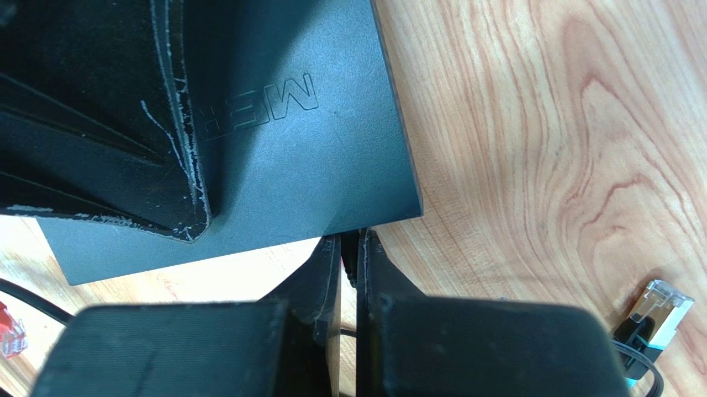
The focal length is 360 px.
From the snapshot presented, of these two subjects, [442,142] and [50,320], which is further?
[50,320]

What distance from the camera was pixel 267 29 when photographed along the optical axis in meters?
0.112

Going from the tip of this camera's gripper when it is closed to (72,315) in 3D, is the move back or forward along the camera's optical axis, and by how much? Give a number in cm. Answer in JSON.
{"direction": "forward", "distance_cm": 4.8}

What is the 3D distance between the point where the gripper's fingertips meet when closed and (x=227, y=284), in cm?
6.8

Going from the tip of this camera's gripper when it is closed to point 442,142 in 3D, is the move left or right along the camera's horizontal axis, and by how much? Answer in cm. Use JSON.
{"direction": "right", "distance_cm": 3.6}

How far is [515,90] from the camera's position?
12.6 centimetres

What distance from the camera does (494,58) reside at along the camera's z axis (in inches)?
4.91

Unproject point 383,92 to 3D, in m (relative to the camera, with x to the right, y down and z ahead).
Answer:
(0.011, -0.033, 0.111)

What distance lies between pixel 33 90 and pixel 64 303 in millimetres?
172

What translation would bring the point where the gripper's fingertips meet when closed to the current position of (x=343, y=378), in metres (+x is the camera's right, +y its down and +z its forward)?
(-0.002, 0.072, 0.026)

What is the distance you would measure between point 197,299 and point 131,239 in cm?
5.0

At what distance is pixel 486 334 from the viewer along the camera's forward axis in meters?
0.032

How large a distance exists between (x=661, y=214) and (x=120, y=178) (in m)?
0.181

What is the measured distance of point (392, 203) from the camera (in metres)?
0.120

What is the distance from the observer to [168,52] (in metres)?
0.086

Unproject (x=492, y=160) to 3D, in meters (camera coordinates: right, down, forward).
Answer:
(0.054, -0.014, 0.134)

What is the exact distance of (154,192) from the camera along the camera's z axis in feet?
0.355

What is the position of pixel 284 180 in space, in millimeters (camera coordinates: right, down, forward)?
(-22, -6, 124)

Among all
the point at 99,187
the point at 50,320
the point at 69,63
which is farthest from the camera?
the point at 50,320

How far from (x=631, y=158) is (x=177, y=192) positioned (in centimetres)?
15.6

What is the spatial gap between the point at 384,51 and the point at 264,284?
0.116 m

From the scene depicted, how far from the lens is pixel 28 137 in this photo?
0.078 meters

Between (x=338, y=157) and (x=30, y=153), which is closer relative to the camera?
(x=30, y=153)

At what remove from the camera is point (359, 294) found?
0.082 metres

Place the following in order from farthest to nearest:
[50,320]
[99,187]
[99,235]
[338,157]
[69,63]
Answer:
[50,320], [99,235], [338,157], [99,187], [69,63]
